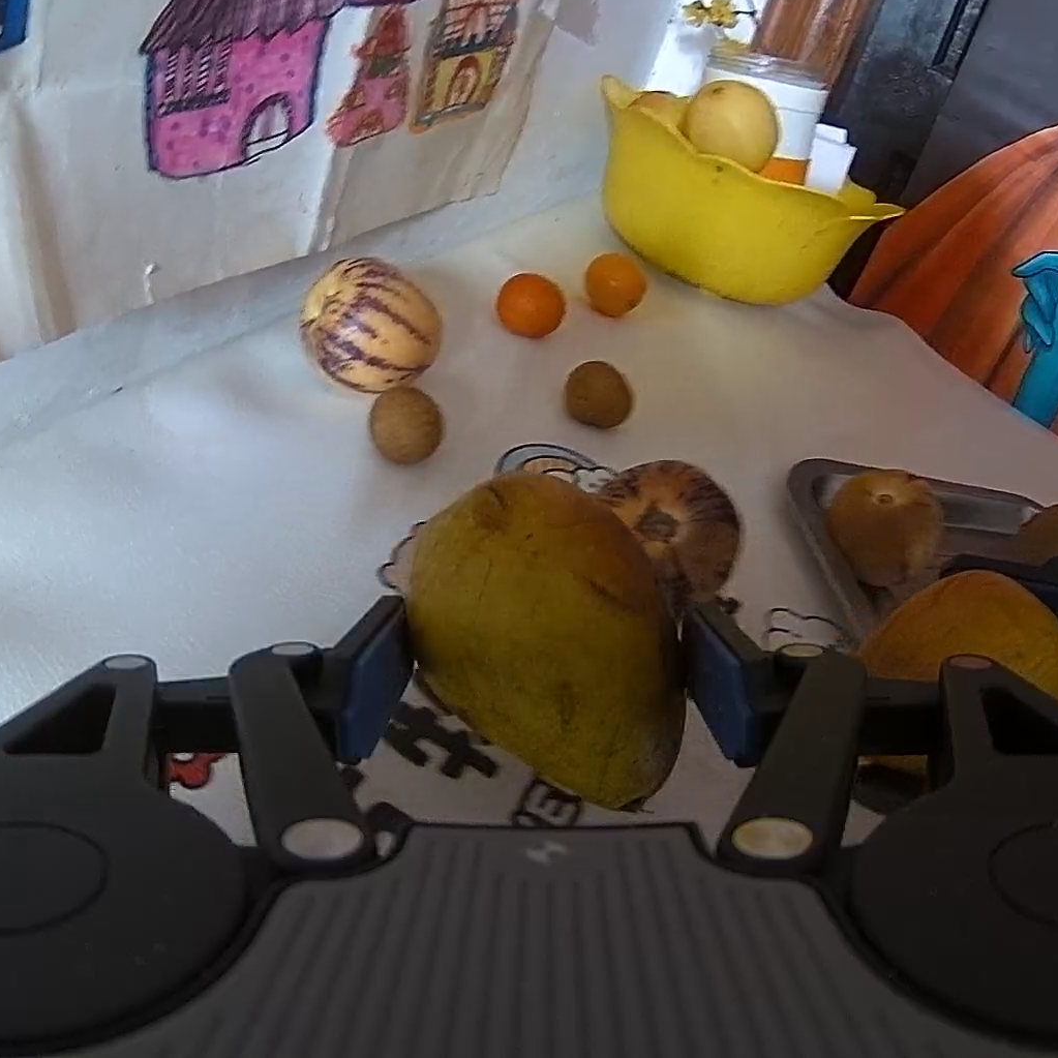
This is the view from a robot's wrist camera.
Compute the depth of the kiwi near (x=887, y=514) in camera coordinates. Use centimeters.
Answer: 27.8
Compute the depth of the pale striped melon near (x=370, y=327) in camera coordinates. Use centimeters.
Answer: 26.3
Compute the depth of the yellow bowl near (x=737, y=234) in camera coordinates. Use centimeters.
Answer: 44.3
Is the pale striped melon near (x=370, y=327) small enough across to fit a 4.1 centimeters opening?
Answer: no
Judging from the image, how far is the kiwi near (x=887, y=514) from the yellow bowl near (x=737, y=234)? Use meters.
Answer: 0.225
